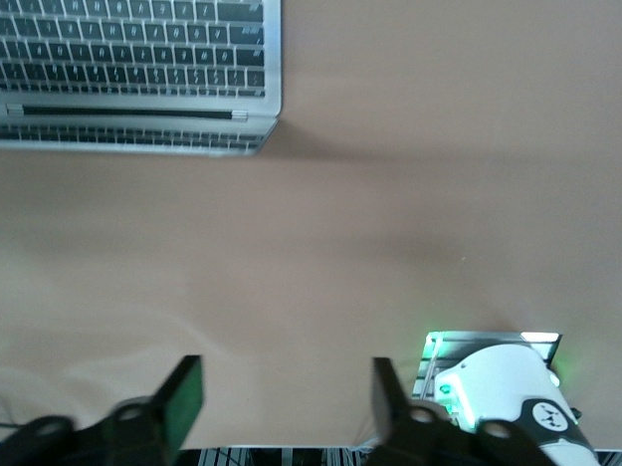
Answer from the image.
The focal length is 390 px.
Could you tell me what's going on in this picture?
A robot's gripper fingers reach in from the bottom edge over a plain beige surface, with an open laptop at the upper left and a white and black machine lit by a green glow at the lower right.
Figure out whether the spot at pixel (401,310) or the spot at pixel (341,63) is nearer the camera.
spot at pixel (341,63)
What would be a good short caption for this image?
Gripper's view of a beige tabletop
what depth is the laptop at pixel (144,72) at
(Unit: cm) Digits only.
36.3
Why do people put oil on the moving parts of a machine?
Oil reduces friction, so the parts move smoothly and wear out more slowly.
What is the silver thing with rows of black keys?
An open laptop
